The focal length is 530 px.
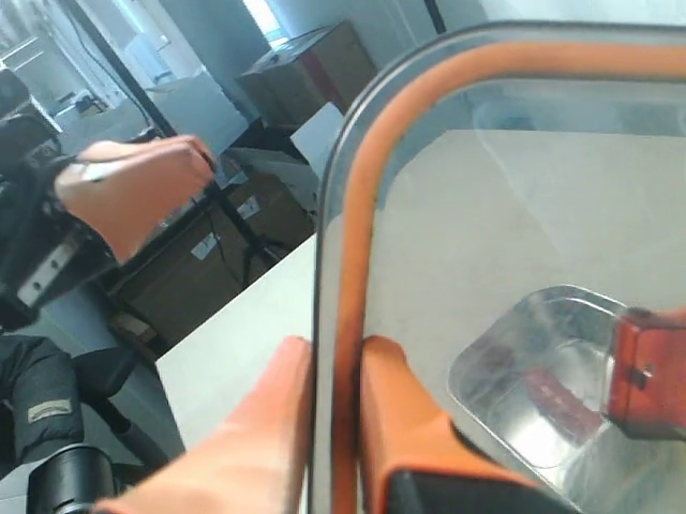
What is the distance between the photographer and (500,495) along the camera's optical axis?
0.06m

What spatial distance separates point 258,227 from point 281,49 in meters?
0.74

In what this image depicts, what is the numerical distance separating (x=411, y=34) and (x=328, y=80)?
0.34m

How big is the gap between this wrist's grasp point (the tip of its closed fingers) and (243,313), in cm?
78.7

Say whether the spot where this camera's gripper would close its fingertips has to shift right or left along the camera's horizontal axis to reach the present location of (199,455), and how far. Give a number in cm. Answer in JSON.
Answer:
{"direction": "left", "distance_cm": 1.8}

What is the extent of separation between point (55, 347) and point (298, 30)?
1.55m

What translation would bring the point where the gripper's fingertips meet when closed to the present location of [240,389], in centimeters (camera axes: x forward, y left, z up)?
(59.2, 13.5, -17.6)

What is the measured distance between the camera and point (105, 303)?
193.6 cm

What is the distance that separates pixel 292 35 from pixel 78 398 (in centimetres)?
168.4

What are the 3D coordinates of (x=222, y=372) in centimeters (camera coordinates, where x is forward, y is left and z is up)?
(77.1, 17.3, -20.0)

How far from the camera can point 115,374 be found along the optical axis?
3.167 feet

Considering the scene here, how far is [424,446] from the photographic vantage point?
0.246 feet

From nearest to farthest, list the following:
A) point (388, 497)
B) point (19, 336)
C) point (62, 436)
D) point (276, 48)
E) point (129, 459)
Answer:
point (388, 497) → point (62, 436) → point (19, 336) → point (129, 459) → point (276, 48)

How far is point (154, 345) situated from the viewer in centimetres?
178.8

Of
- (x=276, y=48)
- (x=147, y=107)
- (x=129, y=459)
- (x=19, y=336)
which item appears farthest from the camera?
(x=276, y=48)

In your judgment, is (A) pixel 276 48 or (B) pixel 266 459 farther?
(A) pixel 276 48

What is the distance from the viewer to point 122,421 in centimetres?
110.4

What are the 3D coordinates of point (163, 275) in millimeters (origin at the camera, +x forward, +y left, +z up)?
(1823, 611, -142)

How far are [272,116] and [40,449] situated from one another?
61.20 inches

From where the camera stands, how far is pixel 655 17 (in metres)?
0.65

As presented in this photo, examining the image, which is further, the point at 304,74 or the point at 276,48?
the point at 276,48

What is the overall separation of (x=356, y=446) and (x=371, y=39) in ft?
6.09

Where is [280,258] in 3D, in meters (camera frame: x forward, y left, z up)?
(1.670, 0.193, -0.076)

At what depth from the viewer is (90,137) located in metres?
1.83

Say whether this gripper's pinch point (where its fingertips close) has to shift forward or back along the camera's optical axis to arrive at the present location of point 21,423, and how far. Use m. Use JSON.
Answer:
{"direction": "forward", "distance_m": 0.767}

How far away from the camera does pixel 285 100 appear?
77.97 inches

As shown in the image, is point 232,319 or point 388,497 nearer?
point 388,497
